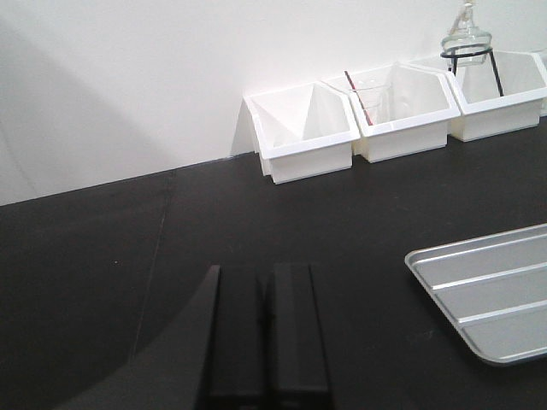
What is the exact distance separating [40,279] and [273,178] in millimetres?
351

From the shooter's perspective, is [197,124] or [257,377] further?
[197,124]

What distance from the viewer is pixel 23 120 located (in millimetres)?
787

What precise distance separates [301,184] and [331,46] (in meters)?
0.312

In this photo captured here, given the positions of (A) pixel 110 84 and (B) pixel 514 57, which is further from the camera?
(A) pixel 110 84

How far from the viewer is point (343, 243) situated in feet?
1.569

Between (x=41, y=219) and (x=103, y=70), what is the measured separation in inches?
11.36

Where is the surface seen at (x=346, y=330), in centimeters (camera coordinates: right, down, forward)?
(1.6, 2.9, 8.6)

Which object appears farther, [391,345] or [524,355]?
[391,345]

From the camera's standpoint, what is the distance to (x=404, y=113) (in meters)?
0.791

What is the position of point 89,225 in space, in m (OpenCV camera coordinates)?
(-0.279, 0.062, 0.666)

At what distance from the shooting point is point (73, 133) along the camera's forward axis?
2.646 feet

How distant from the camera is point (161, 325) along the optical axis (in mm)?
407

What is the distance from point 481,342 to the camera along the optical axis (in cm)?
31.3

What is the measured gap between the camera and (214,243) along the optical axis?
0.537 m

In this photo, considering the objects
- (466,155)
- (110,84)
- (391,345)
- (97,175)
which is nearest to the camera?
(391,345)

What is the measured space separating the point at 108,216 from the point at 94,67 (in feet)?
0.934

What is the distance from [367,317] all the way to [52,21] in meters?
0.714

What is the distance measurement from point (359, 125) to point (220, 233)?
0.273 m

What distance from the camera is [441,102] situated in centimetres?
67.0

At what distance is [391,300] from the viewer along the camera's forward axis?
14.84 inches

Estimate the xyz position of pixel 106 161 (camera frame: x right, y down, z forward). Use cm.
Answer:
(-31.6, -4.9, 83.4)

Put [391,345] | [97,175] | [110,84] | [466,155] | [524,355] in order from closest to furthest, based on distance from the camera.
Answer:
[524,355] → [391,345] → [466,155] → [110,84] → [97,175]
